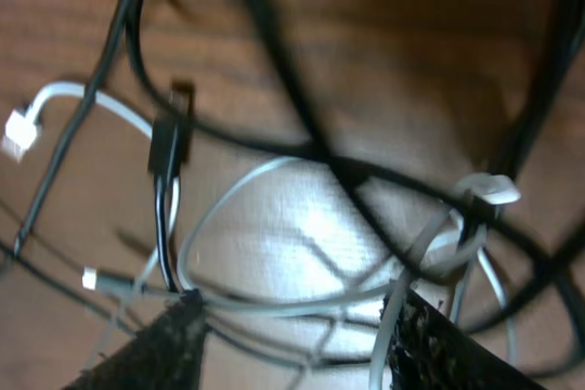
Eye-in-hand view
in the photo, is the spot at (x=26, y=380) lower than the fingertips Yes.
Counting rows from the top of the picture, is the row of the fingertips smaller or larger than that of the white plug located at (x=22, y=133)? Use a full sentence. The row number is larger for the fingertips.
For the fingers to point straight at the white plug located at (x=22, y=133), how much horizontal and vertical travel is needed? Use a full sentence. In the wrist camera view, aligning the jaws with the white plug located at (x=22, y=133) takes a move of 5.6 in left and 0.9 in up.
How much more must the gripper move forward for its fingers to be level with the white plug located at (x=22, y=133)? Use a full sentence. Looking down the gripper's axis, the fingertips are behind the white plug located at (x=22, y=133) by 4.3 in.
